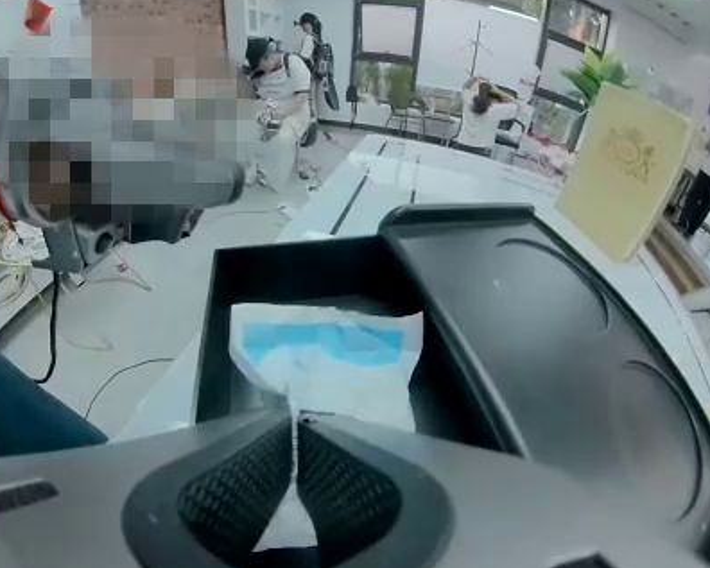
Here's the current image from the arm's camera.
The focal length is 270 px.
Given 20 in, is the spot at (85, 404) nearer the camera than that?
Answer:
nope
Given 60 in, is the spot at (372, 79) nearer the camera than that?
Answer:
nope
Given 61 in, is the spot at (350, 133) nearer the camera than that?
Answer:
nope
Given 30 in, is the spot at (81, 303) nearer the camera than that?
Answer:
nope
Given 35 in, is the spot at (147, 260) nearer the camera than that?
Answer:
nope
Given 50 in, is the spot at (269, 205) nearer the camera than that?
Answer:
nope
